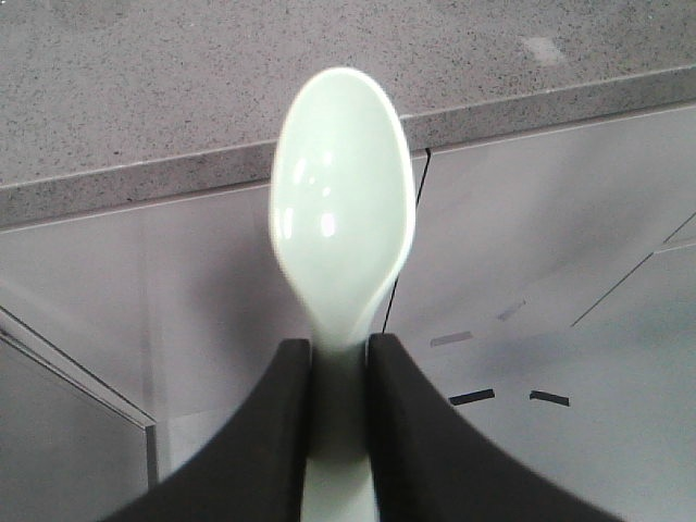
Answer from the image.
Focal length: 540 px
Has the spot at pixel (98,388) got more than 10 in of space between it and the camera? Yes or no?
Yes.

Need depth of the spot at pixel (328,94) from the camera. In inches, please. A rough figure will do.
Its depth is about 5 in.

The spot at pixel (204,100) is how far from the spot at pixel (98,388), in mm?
Straight line: 544 mm.

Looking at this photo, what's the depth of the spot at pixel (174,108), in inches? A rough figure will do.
Around 16 in.

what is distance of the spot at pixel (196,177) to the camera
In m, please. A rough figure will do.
I'd estimate 0.40 m.

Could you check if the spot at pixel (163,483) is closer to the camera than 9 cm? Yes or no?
Yes.

